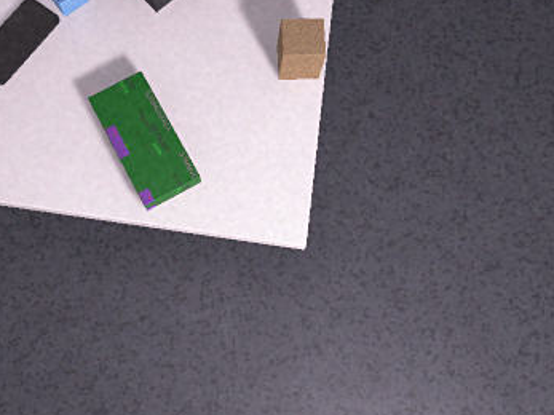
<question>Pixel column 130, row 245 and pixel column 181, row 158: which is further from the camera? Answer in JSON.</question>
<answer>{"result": "pixel column 130, row 245"}</answer>
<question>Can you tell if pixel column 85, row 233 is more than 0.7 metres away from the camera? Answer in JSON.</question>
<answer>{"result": true}</answer>
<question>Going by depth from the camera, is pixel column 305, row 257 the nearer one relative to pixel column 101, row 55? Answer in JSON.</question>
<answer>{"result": false}</answer>
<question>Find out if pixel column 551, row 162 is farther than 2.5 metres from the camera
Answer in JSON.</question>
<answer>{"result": false}</answer>
